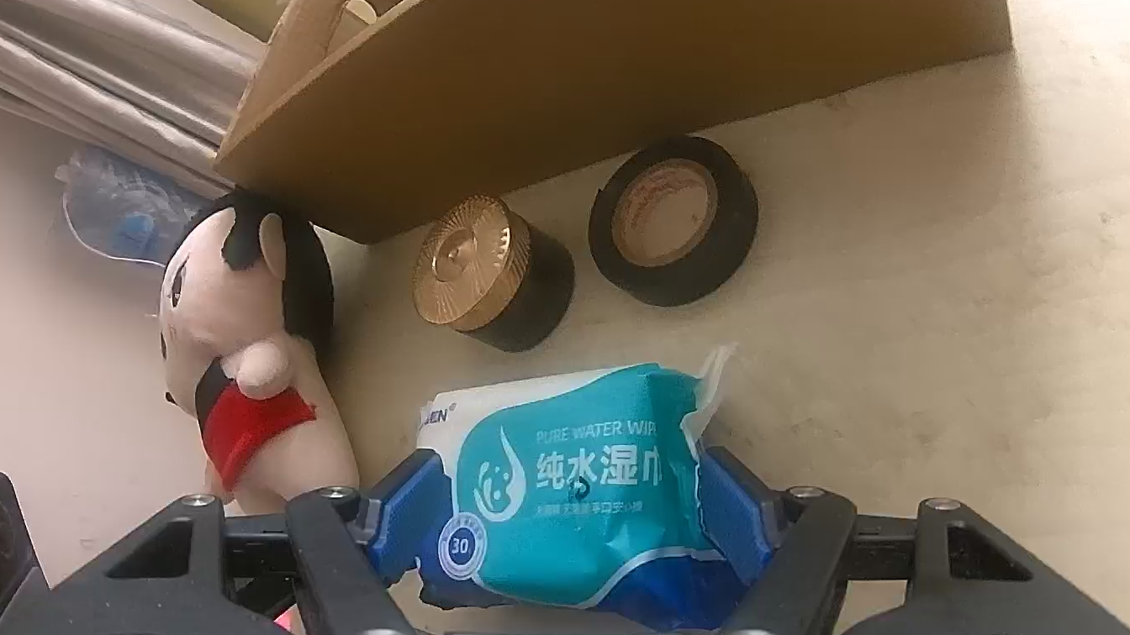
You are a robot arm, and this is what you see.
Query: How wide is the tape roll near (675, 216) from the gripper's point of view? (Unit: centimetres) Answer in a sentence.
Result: The physical width of the tape roll near (675, 216) comes out to 6.6 centimetres.
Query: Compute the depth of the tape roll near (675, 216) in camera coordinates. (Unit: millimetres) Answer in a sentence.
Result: The distance between the lens and the tape roll near (675, 216) is 250 millimetres.
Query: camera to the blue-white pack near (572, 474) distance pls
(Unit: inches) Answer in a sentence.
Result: The blue-white pack near (572, 474) appears at a camera distance of 5.6 inches.
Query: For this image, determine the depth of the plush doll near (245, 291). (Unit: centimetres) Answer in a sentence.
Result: The plush doll near (245, 291) lies at roughly 31.3 centimetres from the camera.
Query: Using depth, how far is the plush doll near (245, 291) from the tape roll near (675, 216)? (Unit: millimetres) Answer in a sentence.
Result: A straight line from the plush doll near (245, 291) to the tape roll near (675, 216) would be 229 millimetres long.
